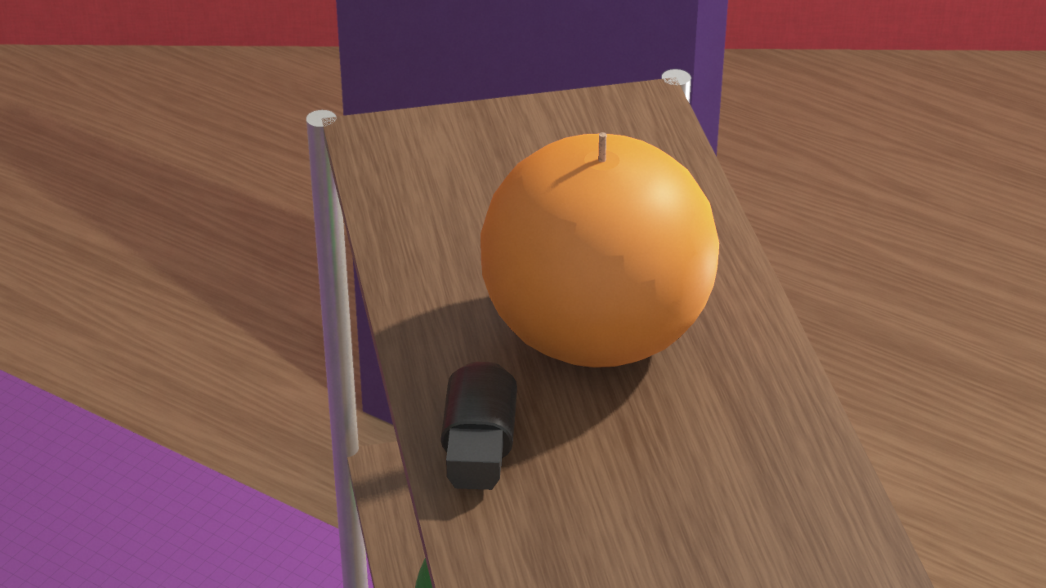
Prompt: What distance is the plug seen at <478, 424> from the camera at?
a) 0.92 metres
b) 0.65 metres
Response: b)

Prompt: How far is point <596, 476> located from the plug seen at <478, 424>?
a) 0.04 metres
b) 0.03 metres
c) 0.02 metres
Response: a)

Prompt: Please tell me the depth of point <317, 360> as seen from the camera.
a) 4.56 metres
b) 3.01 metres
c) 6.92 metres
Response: b)

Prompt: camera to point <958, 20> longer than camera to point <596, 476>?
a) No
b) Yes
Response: b)

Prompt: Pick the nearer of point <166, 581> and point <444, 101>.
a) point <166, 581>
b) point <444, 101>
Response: a)

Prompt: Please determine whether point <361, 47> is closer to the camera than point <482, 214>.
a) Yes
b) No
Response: b)

